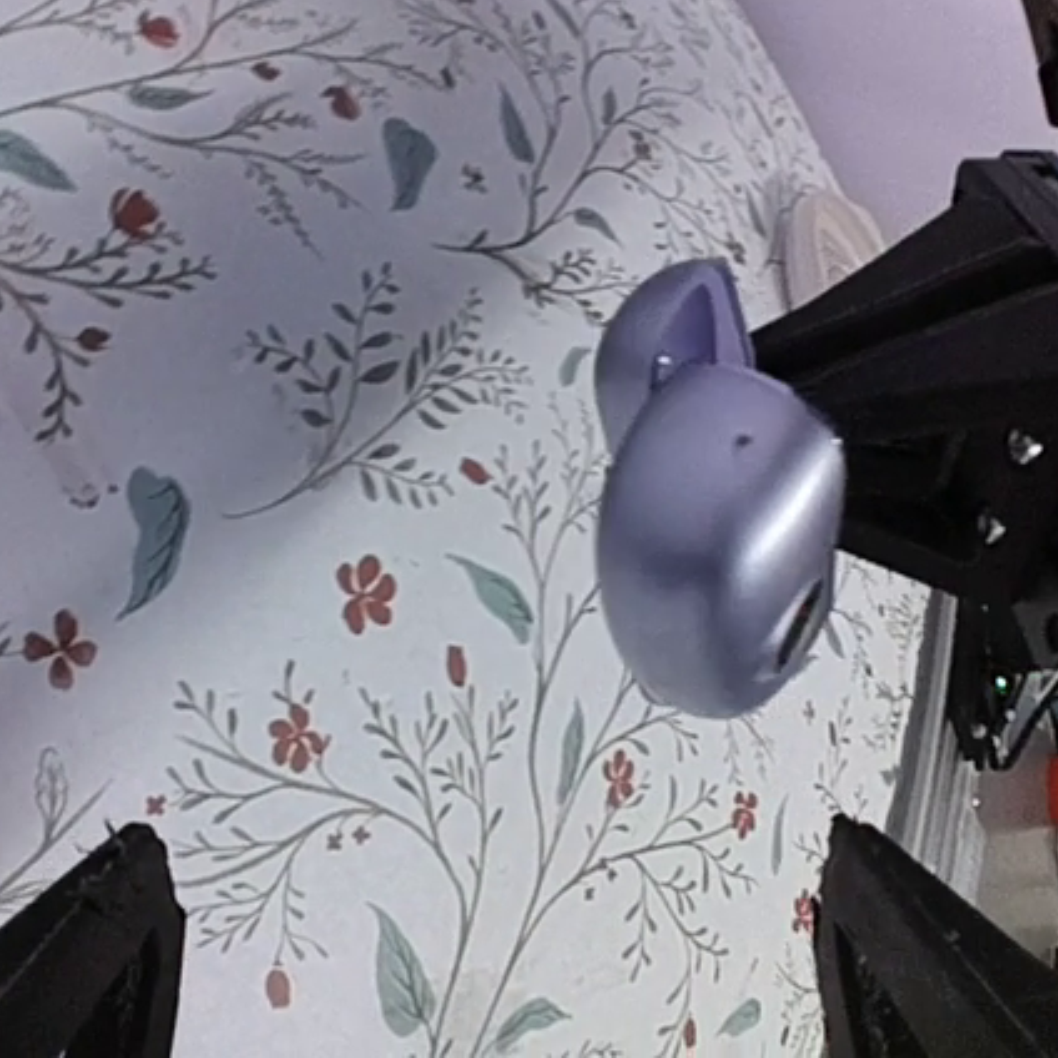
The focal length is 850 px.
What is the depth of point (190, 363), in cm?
16.2
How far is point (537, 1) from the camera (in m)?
0.315
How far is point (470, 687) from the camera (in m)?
0.193
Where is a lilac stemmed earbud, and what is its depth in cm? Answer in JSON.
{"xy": [727, 477], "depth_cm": 9.4}
